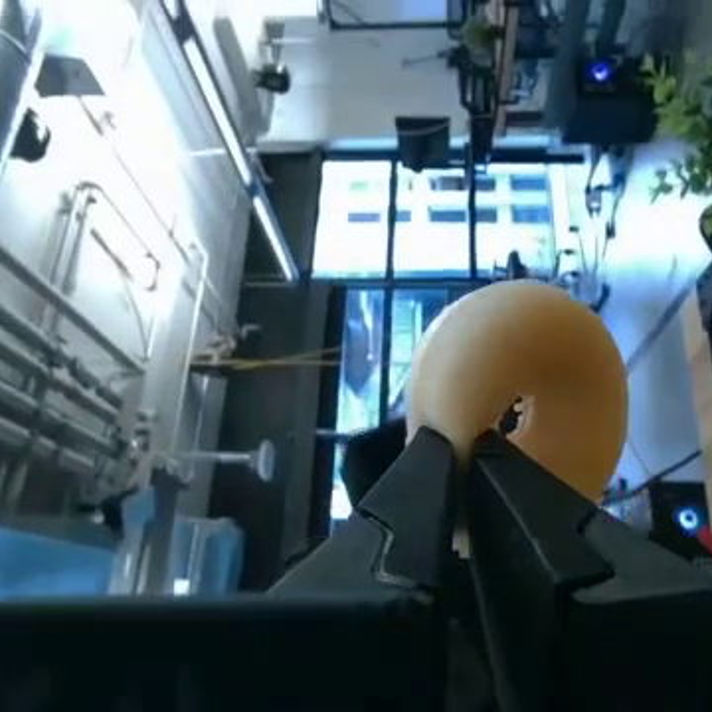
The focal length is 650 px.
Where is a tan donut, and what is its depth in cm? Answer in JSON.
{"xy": [515, 345], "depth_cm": 10.7}
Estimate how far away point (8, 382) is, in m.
2.729
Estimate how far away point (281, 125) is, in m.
4.823
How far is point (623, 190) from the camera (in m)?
3.878
